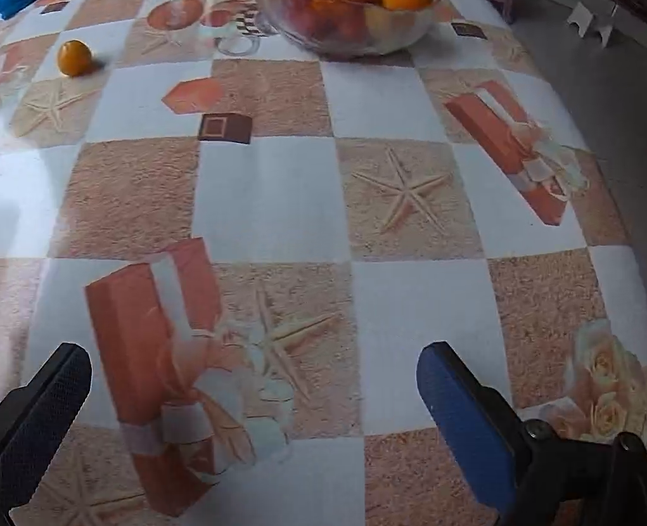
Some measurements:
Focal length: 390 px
I'd like to know the distance between the point at (286, 180) and the point at (21, 263). In inches, please.
About 5.0 inches.
What's the distance to the point at (286, 180) from the camera position? In inches, please.
About 6.6 inches.
Estimate the distance that separates the point at (377, 55) and the point at (533, 210). In inches, please.
About 5.3 inches.
3.7 inches — is the point at (377, 55) closer than that to the camera? Write 1 for yes and 0 for no.
0
please estimate depth for the point at (533, 210)
In inches, please.
About 7.1 inches.
